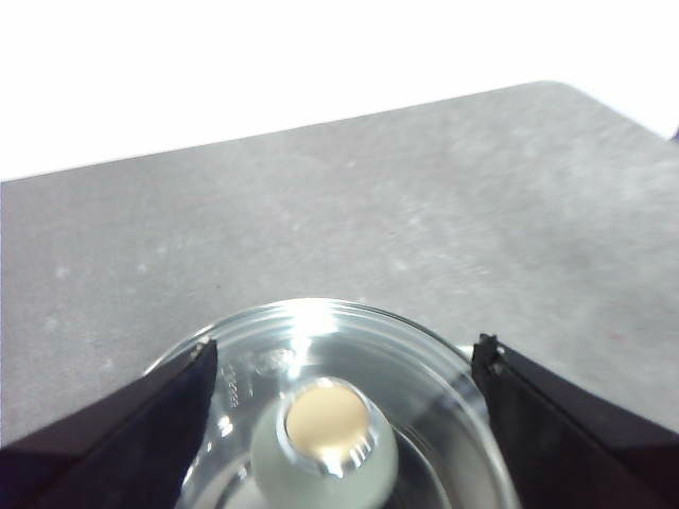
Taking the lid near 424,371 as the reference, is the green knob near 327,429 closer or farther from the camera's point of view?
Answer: closer
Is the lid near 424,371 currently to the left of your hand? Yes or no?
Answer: no
